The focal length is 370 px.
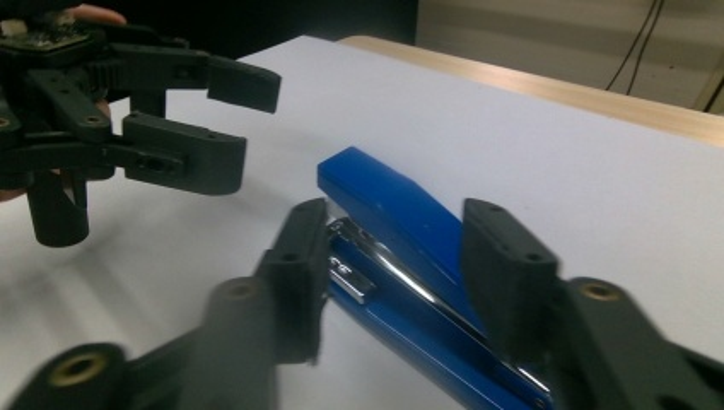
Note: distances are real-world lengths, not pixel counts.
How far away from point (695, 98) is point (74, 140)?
4.950 ft

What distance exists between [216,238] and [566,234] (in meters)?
0.200

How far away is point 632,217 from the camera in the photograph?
0.209m

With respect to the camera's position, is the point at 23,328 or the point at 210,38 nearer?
the point at 23,328

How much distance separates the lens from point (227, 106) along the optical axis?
36.1 centimetres

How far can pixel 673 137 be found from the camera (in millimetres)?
266

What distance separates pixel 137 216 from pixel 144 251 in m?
0.038

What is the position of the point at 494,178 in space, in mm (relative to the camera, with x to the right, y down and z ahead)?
(88, -17, 245)

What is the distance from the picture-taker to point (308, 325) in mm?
76

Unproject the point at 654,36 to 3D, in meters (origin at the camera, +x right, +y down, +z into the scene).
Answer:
(0.865, -0.494, 1.086)

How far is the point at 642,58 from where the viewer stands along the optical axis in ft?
3.713

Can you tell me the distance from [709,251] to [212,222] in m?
0.274

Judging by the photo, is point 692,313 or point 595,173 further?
point 595,173

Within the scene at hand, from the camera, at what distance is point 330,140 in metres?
0.298

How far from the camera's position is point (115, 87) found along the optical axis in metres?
0.177

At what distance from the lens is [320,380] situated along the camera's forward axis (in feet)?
0.500
